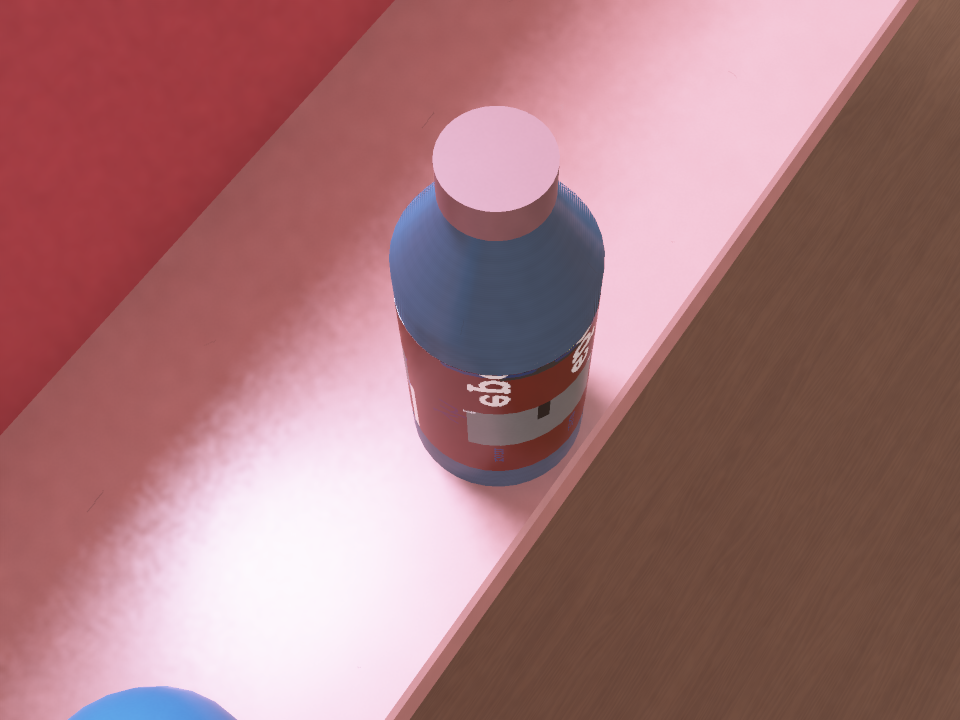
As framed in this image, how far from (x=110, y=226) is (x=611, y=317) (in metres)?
0.174

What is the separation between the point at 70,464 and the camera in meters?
0.422

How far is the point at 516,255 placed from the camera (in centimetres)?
30.7

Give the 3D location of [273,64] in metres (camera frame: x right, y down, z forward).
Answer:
(-0.074, -0.107, 0.452)

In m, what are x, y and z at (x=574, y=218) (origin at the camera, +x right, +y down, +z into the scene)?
(0.024, -0.036, 0.320)

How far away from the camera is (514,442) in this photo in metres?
0.381

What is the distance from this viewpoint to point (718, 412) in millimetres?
1298

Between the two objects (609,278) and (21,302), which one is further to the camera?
(609,278)

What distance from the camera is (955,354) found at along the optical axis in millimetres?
1322

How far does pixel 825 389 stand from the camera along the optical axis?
1.307 m

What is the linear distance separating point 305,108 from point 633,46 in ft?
0.429

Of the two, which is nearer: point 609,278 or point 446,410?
point 446,410

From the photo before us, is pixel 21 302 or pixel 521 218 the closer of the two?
pixel 521 218

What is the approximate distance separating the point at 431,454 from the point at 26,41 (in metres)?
0.178

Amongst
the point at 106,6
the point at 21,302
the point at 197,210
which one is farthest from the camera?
the point at 197,210

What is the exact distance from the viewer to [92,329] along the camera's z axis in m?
0.441

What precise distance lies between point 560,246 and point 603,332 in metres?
0.130

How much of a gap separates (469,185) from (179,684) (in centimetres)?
19.5

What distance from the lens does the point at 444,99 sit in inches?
19.05

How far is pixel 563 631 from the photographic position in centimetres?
120.3

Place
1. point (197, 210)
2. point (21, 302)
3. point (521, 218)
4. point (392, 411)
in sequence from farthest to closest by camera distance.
point (197, 210) > point (392, 411) > point (21, 302) > point (521, 218)

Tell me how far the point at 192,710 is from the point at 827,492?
3.340 ft

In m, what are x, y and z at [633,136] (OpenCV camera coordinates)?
(0.058, -0.085, 0.475)
